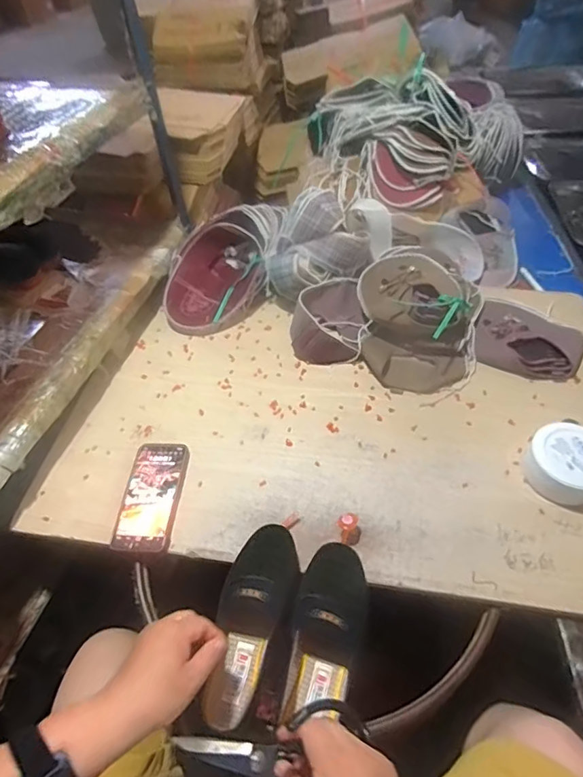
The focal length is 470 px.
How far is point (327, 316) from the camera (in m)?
0.800
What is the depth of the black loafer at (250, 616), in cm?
54.4
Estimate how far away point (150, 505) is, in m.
0.672
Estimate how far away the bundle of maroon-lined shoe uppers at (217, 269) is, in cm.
92.2
